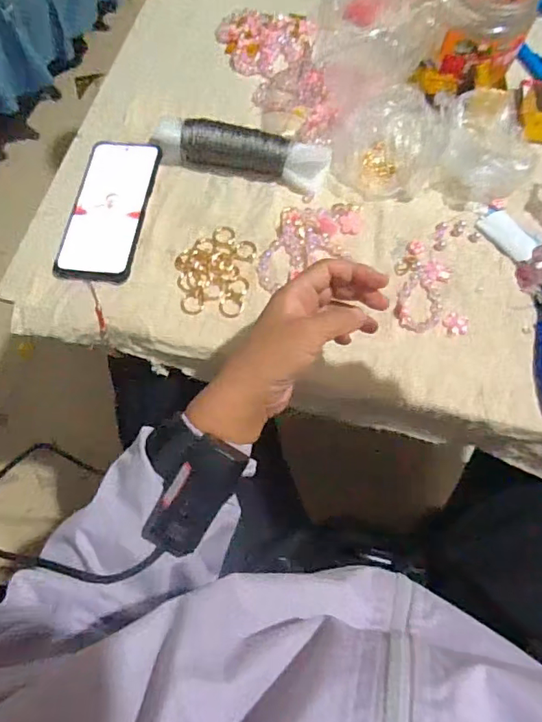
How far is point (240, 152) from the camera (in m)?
0.51
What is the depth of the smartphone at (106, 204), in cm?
50.9
